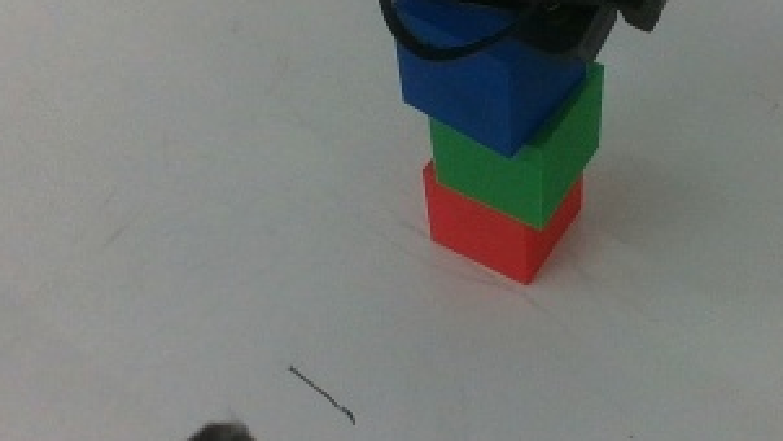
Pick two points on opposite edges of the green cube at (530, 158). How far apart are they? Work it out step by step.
Real size: about 6.4 cm
Opposite edges: (449, 187), (598, 135)
Apparent size = sqrt((598 - 449)^2 + (187 - 135)^2) = 158 px
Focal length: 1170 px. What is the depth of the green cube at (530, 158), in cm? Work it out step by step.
Distance from the camera = focal length * real size / apparent size = 1170 * 6.4 / 158 = 47.4 cm
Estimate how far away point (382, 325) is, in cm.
49.7
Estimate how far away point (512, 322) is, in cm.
49.7
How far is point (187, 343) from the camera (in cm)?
49.1
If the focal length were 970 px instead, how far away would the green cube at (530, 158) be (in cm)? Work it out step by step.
Distance from the camera = focal length * real size / apparent size = 970 * 6.4 / 158 = 39.3 cm
